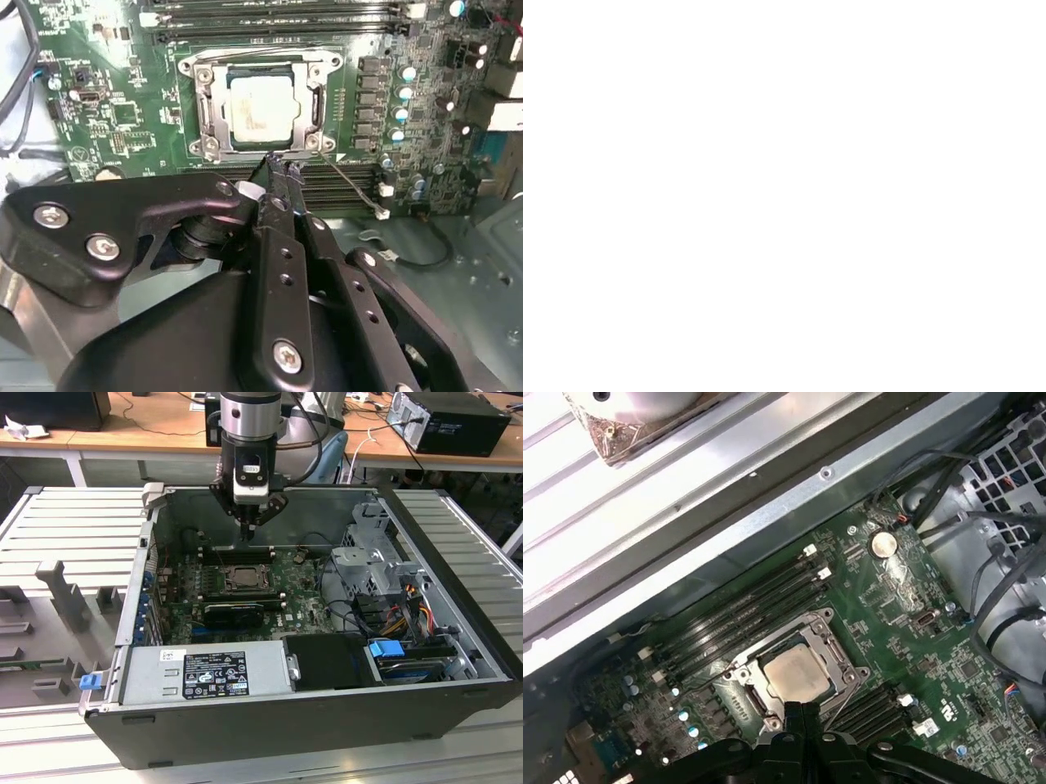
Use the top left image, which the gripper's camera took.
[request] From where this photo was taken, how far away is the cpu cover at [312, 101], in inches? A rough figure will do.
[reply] 9 inches.
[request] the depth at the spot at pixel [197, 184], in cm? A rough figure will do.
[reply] 11 centimetres.
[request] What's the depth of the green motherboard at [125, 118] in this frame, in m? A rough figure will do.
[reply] 0.25 metres.
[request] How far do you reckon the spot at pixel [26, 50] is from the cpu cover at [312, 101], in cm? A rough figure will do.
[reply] 19 centimetres.
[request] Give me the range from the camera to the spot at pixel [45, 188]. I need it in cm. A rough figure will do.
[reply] 7 centimetres.
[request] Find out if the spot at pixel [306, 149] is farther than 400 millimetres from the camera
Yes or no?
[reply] No.
